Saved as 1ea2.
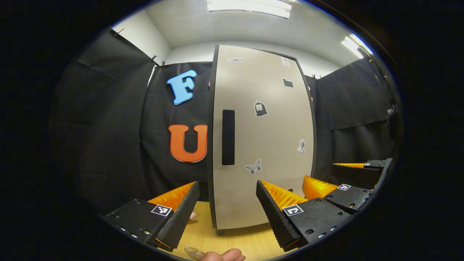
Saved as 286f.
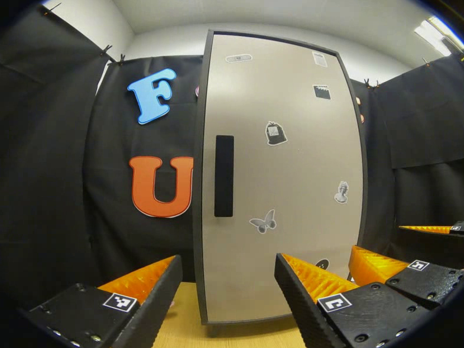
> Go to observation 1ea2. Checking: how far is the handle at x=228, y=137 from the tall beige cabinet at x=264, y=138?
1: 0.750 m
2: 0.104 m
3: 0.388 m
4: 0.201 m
2
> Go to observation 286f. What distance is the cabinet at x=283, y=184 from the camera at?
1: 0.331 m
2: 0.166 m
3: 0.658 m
1
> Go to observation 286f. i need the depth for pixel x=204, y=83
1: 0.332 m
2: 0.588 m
1
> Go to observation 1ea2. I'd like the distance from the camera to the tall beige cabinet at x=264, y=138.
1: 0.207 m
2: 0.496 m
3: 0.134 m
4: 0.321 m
4
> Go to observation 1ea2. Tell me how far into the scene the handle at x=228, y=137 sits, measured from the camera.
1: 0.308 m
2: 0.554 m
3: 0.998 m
1
